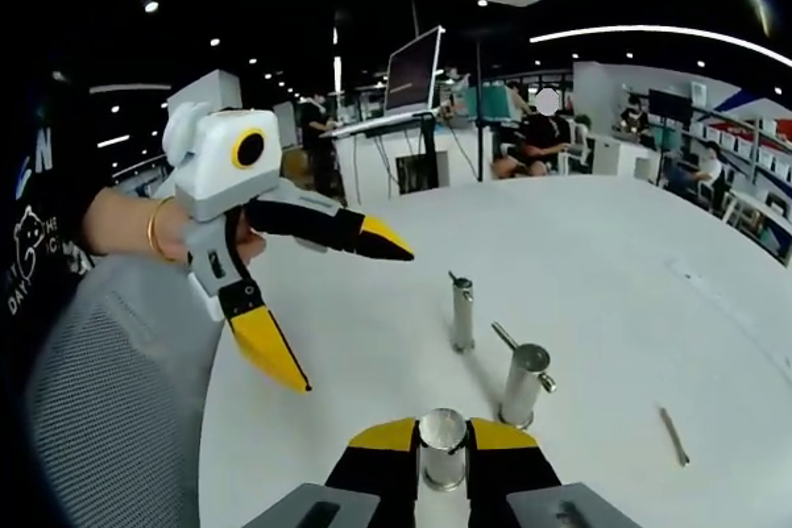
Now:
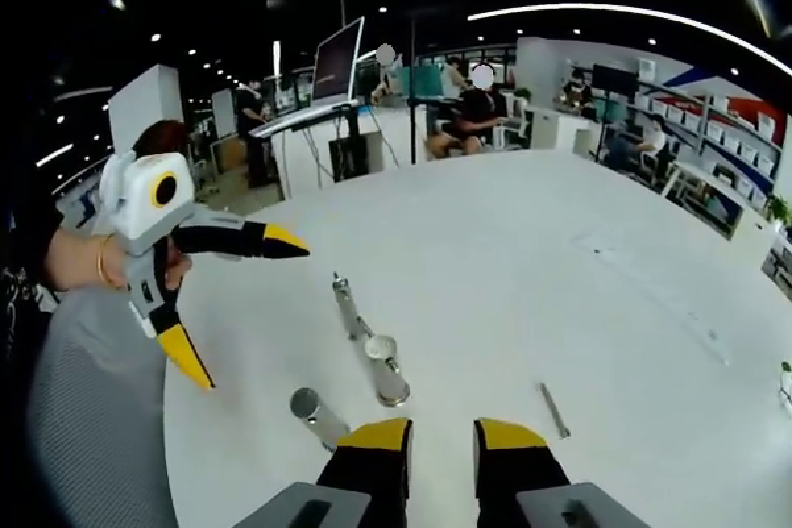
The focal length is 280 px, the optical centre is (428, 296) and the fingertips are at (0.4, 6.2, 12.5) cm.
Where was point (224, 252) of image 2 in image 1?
[309, 239]
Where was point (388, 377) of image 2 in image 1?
[519, 398]
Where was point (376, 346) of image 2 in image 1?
[523, 358]
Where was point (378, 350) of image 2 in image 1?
[527, 363]
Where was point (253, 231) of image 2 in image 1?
[348, 220]
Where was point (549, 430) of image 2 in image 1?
[669, 456]
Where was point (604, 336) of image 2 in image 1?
[706, 361]
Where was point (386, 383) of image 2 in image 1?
[513, 406]
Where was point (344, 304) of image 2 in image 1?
[463, 308]
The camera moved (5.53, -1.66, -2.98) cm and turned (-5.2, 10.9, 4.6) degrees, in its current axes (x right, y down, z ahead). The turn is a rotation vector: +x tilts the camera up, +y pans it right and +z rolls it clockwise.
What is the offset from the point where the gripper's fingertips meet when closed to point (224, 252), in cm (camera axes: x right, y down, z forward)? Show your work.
Match in image 1: (309, 239)
Lens distortion: too large to triangulate
Estimated depth ≈ 20.4 cm
Right of the camera ≈ -18.7 cm
Down from the camera ≈ -4.0 cm
Offset = (right, down, depth) - fingertips = (-18.7, -4.0, 20.4) - (0.4, 6.2, 12.5) = (-19.1, -10.2, 7.9) cm
If I closed now, would that point be between the fingertips? no
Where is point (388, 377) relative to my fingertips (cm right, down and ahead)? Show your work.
Match in image 1: (519, 398)
Lens distortion: too large to triangulate
Estimated depth ≈ 17.6 cm
Right of the camera ≈ -2.6 cm
Down from the camera ≈ 5.3 cm
Offset = (right, down, depth) - fingertips = (-2.6, 5.3, 17.6) - (0.4, 6.2, 12.5) = (-3.0, -0.9, 5.1) cm
If I closed now, would that point be between the fingertips? no
